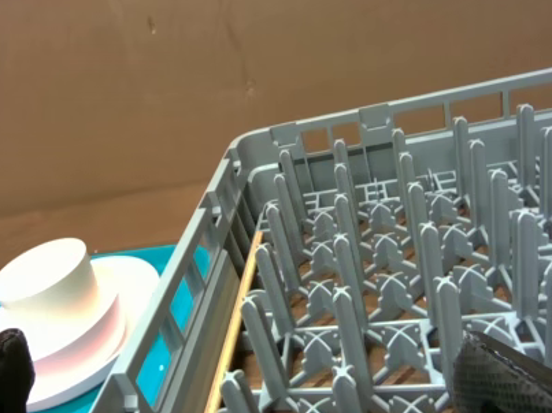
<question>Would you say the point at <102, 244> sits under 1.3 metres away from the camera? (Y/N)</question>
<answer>Y.</answer>
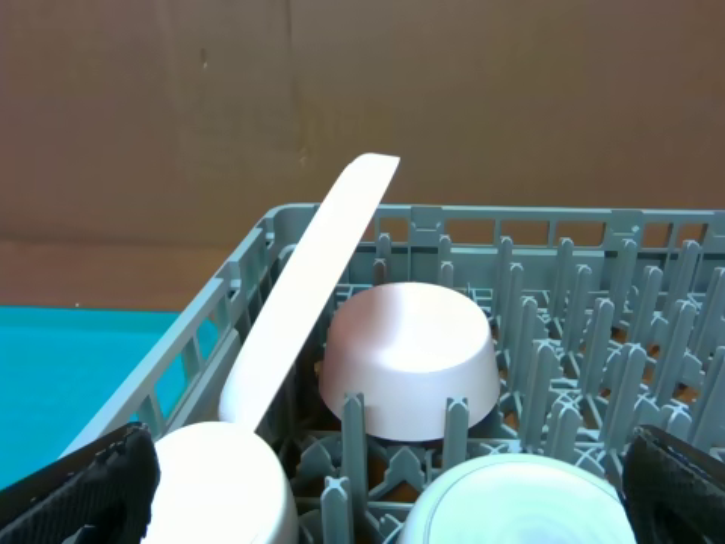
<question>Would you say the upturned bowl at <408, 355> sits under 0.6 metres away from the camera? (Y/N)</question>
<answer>Y.</answer>
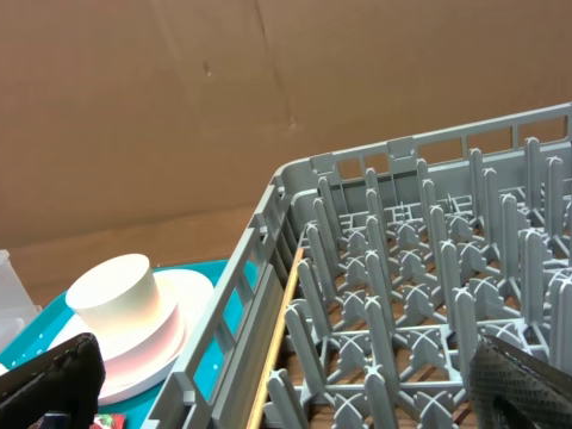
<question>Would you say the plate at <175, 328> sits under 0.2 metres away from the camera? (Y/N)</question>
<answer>N.</answer>
